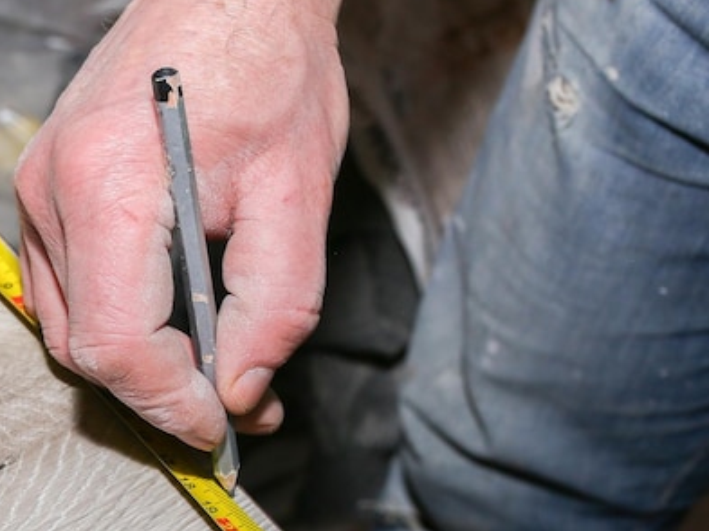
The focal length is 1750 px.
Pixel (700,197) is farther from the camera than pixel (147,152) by 119 mm.
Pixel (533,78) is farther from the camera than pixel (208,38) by 134 mm.
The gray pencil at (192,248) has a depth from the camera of 484 mm.
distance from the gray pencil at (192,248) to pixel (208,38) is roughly 68 mm
